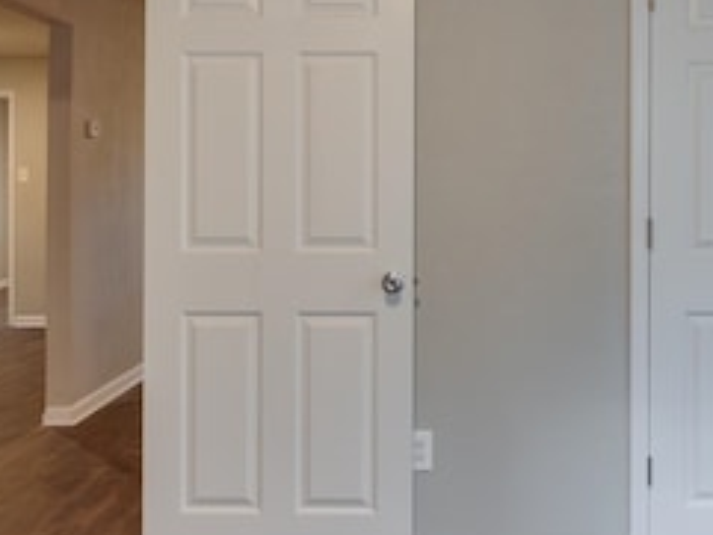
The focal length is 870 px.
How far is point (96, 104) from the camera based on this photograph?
4.87 metres

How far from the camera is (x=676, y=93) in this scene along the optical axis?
8.57 feet

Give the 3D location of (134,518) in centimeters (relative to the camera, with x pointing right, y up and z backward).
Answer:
(-79, -90, -343)

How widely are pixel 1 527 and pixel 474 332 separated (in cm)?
189

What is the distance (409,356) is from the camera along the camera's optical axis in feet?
8.95

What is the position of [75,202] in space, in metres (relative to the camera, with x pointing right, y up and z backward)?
(-1.42, 0.36, -4.66)

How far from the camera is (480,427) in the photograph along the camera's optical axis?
2.78 m

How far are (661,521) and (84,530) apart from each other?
2.00 m

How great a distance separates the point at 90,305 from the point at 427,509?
2.65m

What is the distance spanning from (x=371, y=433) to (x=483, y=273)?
1.97 feet

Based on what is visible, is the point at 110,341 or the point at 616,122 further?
the point at 110,341

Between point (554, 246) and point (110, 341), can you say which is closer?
point (554, 246)

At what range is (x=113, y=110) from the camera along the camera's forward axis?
5113mm

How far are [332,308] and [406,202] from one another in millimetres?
401

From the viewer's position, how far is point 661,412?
2.72 m

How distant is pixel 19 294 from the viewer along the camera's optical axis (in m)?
8.36

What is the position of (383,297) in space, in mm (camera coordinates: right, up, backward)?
(94, -82, -2718)

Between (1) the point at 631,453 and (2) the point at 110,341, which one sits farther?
(2) the point at 110,341

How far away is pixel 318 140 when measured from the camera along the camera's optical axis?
106 inches

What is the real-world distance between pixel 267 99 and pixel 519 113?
79cm

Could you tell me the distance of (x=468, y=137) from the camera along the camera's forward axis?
2698 mm
